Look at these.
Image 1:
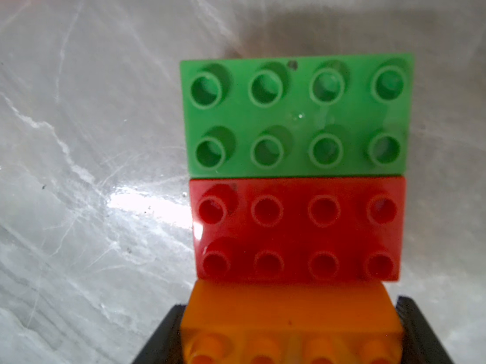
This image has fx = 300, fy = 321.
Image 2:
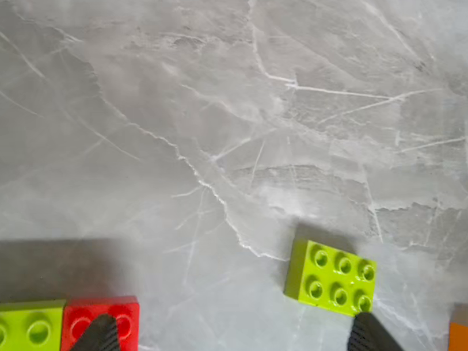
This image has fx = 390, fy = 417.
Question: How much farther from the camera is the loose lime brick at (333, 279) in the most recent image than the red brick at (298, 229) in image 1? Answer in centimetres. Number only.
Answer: 13.8

